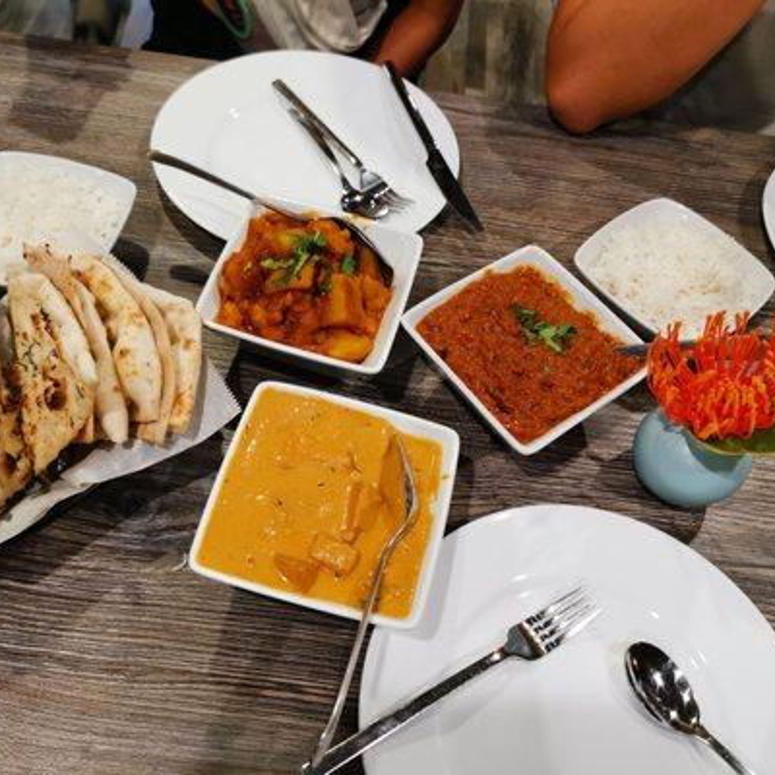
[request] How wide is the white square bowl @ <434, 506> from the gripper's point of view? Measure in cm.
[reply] ~14.3 cm
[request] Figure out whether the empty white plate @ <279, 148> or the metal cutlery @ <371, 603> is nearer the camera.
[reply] The metal cutlery
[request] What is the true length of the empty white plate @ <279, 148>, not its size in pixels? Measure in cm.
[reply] ~23.7 cm
